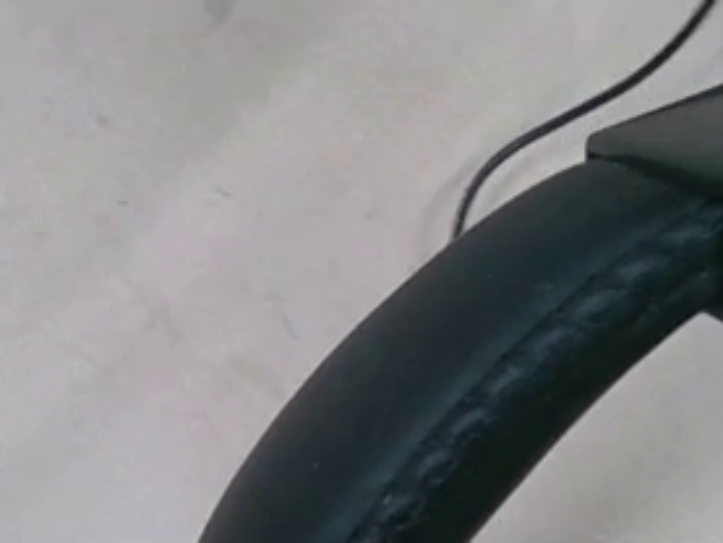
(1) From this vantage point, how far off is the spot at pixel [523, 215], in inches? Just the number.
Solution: 3.5
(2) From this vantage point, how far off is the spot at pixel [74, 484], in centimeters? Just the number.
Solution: 36.8
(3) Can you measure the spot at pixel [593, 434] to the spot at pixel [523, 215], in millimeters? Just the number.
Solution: 286
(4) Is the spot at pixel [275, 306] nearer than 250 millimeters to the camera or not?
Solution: No
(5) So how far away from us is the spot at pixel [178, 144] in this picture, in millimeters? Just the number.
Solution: 398
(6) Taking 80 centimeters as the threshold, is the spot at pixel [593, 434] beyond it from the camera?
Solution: No
